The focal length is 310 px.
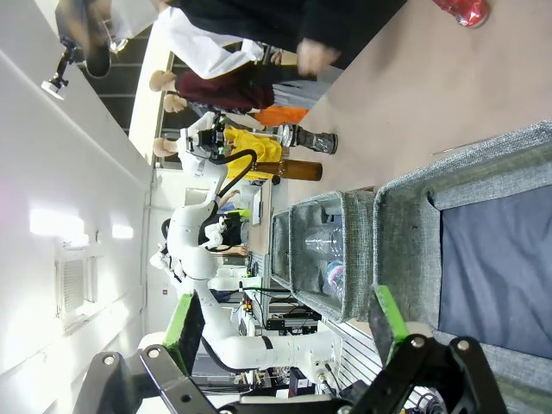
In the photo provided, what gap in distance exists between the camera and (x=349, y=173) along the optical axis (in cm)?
68.5

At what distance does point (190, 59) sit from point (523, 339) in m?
1.381

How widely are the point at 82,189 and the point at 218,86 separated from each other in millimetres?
1928

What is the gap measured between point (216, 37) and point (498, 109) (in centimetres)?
119.0

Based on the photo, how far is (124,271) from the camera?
13.950 feet

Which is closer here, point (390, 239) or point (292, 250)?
point (390, 239)

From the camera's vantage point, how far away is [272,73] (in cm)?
193.3

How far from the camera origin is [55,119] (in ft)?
6.928

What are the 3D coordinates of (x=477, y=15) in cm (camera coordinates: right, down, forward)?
(24.3, -23.9, 26.6)

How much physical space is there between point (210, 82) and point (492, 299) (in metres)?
2.040

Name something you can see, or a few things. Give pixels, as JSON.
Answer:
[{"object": "basket", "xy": [466, 172]}, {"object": "red can", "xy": [461, 11]}]

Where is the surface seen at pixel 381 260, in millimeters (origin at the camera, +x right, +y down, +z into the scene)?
(137, 62, 388)

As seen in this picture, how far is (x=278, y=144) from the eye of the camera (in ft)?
9.374

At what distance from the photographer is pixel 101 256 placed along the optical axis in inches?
131.80

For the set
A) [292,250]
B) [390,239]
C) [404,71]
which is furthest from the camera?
[292,250]

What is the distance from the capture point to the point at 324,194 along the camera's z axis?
541 millimetres

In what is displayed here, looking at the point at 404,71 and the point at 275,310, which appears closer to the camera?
the point at 404,71

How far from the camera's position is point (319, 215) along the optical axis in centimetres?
74.8
